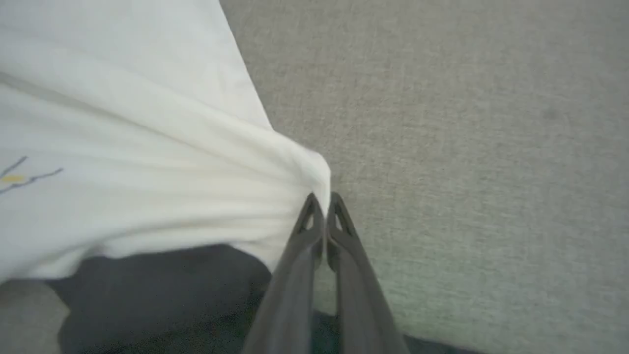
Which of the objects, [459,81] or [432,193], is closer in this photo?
[432,193]

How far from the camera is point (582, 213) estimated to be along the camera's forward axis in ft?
0.392

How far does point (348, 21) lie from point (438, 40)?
61 millimetres

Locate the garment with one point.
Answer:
[147,123]

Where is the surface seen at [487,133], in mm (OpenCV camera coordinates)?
(97, -24, 133)

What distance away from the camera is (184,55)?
0.502 ft

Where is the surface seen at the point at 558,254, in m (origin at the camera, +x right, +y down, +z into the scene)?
(0.119, 0.038, 0.113)

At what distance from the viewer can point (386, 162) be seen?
127 millimetres

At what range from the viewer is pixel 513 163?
12.7cm

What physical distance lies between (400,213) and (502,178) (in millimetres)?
59

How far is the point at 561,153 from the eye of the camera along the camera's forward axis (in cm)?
13.0

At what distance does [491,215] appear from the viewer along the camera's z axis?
0.119m

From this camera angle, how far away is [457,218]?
0.118m

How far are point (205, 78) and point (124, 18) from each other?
0.264 ft

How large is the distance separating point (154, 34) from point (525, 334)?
265mm

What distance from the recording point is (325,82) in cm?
14.4

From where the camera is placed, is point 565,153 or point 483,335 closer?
point 483,335
